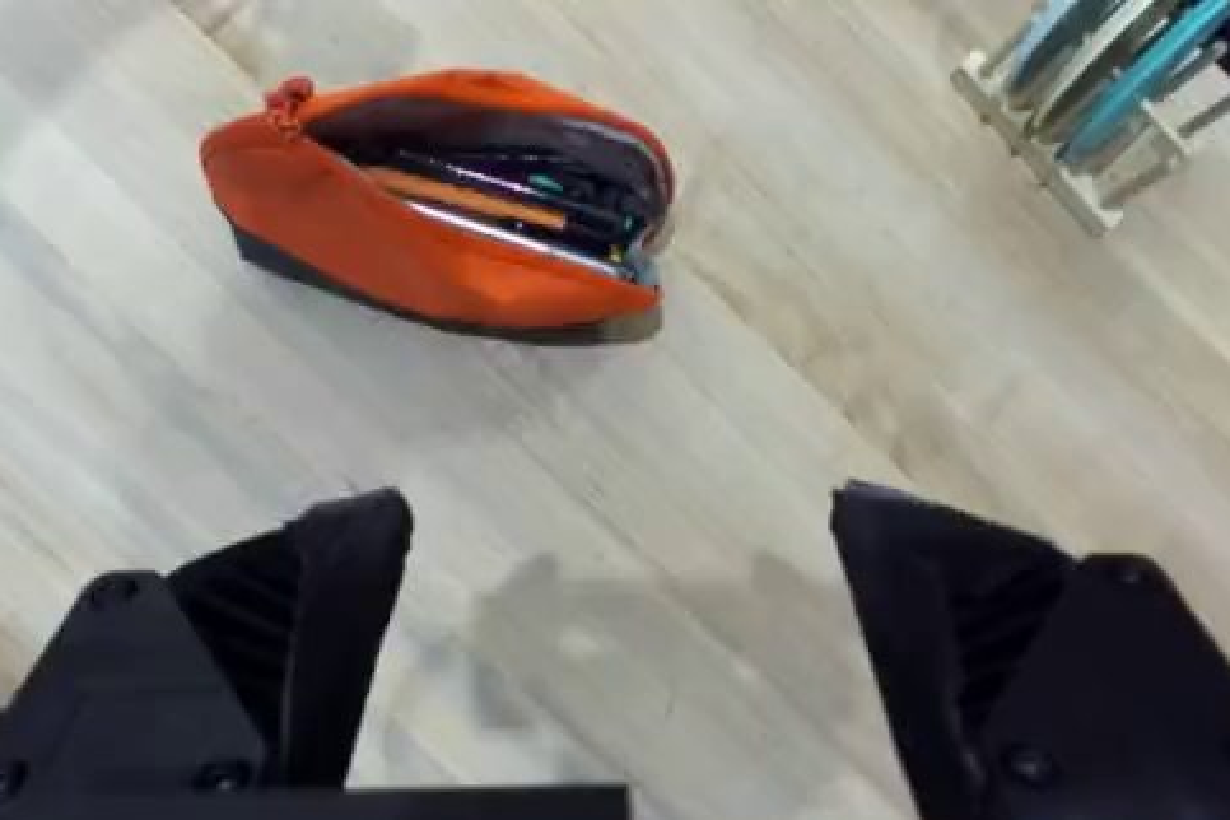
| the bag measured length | 0.226 meters |
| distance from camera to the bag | 0.419 meters |
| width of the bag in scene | 0.118 meters |
